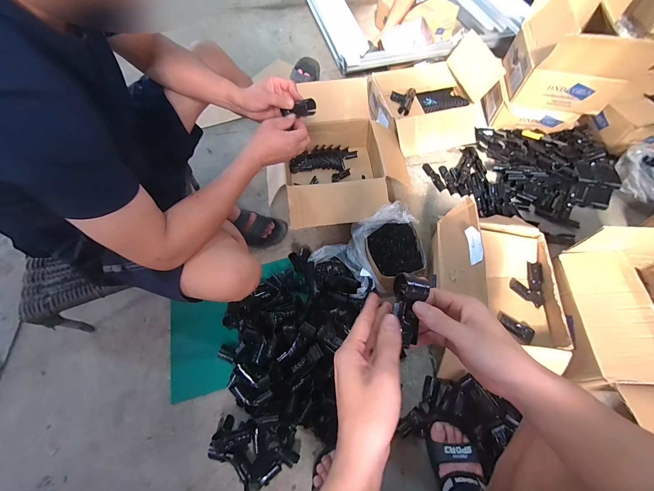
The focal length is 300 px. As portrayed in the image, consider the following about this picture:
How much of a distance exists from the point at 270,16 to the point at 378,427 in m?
2.07

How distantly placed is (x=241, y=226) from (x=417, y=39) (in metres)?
1.11

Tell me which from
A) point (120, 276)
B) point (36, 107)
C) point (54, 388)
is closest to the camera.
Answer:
point (36, 107)

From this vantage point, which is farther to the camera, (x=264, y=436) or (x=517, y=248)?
(x=517, y=248)

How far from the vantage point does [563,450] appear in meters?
0.30

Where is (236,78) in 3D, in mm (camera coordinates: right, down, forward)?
(-249, -463, 822)

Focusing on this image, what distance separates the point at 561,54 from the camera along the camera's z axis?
87.1 centimetres

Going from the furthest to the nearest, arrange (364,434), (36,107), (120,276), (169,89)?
(169,89) → (120,276) → (36,107) → (364,434)

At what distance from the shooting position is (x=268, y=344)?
0.73 metres

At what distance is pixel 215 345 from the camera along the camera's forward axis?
86.9cm

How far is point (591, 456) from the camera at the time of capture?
0.29 m

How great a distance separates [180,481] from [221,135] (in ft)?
3.66

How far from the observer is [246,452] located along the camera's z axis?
0.69 metres

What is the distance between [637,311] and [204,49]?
1184 mm

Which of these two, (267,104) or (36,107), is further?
(267,104)

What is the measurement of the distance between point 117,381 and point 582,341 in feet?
3.76

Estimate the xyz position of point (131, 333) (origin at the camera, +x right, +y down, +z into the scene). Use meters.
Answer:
(-0.546, 0.246, 0.850)

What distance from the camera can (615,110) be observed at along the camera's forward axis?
1028mm

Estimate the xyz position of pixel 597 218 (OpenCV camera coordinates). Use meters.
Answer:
(0.903, -0.093, 0.979)

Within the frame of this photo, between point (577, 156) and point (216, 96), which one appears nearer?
point (216, 96)

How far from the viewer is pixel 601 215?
3.212 ft

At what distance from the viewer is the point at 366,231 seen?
873 millimetres

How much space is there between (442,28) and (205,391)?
5.880ft
